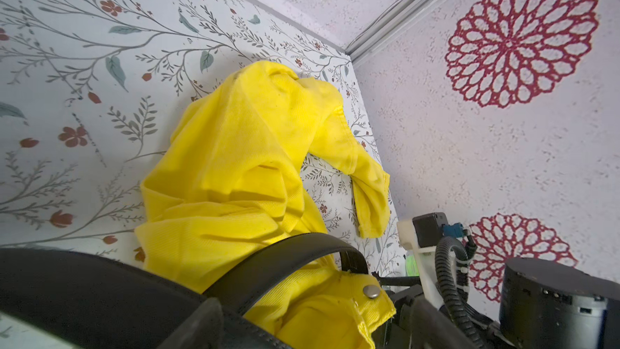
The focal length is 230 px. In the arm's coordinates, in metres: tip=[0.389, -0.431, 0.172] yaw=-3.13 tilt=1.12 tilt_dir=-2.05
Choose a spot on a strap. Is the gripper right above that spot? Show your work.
Strap: at (269, 265)
Where the gripper would land: (188, 304)
Offset right in the picture ≈ 0.024 m
Offset up in the picture ≈ 0.025 m
Picture right, in the arm's axes = (cos(yaw), sin(yaw)) = (cos(-3.13), sin(-3.13)) = (-1.000, -0.012)
Picture up, in the arm's axes = (-sin(yaw), cos(yaw)) = (0.012, -1.000)
Move = offset right * picture right + offset up * picture up = 0.024 * (-1.000, -0.012) + 0.025 * (0.012, -1.000) = (-0.024, -0.025) m
Goal = tip + move = (0.389, -0.431) + (-0.024, -0.025) = (0.365, -0.456) m
Distance to move = sqrt((-0.024)^2 + (-0.025)^2) = 0.035 m
Lined up (within 0.02 m)? 0.035 >= 0.02, so no
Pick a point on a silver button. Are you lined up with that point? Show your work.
Silver button: at (371, 290)
Where the gripper would land: (188, 304)
Offset right in the picture ≈ 0.124 m
Offset up in the picture ≈ 0.010 m
Picture right, in the arm's axes = (cos(yaw), sin(yaw)) = (cos(-3.13), sin(-3.13)) = (-1.000, -0.012)
Picture up, in the arm's axes = (-sin(yaw), cos(yaw)) = (0.012, -1.000)
Move = offset right * picture right + offset up * picture up = 0.124 * (-1.000, -0.012) + 0.010 * (0.012, -1.000) = (-0.124, -0.011) m
Goal = tip + move = (0.389, -0.431) + (-0.124, -0.011) = (0.265, -0.442) m
Distance to move = sqrt((-0.124)^2 + (-0.011)^2) = 0.124 m
Lined up (within 0.02 m)? 0.124 >= 0.02, so no
